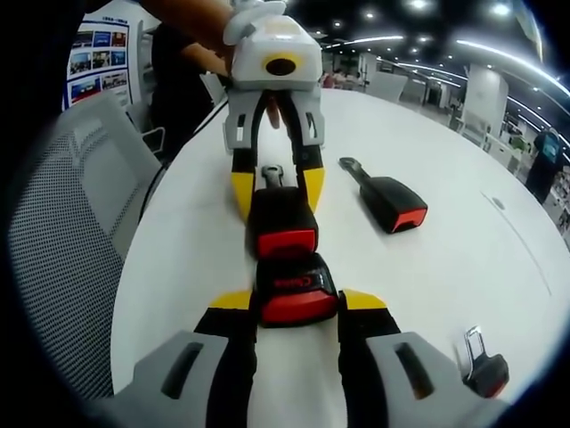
Please tell me the depth of pixel (351, 160) as seen from the camera. (Unit: centimetres) 29
Would pixel (269, 172) be more than 14 centimeters from the camera in this shot? Reply YES or NO. YES
Going by depth from the camera, is pixel (382, 261) the nearer one relative to pixel (316, 193)? Reply YES or NO. YES
i need the depth for pixel (400, 82)
(Unit: centimetres) 98
Is pixel (188, 248) at less than 9 centimeters from the camera? Reply YES or NO. NO
Tell me how far into the scene pixel (247, 159) sits, measured from the camera. (Unit: centimetres) 17
